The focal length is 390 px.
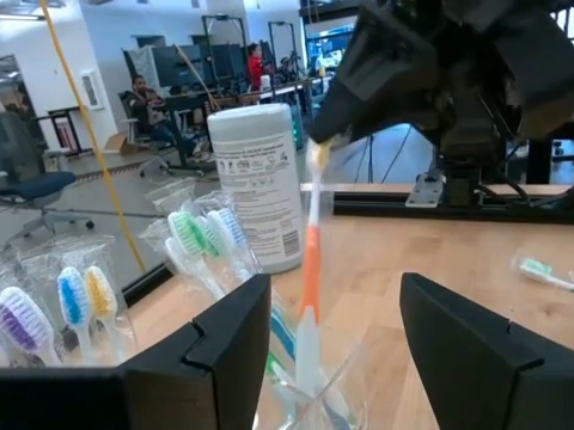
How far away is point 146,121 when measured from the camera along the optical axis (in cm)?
505.4

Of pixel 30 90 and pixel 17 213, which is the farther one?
pixel 30 90

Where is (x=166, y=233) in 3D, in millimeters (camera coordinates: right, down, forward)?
(-75, 12, 246)

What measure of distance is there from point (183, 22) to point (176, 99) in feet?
5.529

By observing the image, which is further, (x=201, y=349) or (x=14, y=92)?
(x=14, y=92)

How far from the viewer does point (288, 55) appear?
17.544 feet

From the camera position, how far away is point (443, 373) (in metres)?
0.080

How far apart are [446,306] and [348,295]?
0.376 metres

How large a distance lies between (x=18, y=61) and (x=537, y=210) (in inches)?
259.95

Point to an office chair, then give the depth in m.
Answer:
(26,169), 3.294 m

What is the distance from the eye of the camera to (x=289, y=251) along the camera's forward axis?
516mm

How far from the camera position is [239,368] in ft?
0.238

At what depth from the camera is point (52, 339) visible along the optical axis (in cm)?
18.4

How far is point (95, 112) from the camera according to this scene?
18.436 ft

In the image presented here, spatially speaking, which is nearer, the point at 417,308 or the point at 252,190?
the point at 417,308

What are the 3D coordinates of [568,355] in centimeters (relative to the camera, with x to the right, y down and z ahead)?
(4.5, 2.3, 6.0)

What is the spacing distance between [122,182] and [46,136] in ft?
5.519

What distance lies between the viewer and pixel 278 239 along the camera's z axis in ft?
1.657
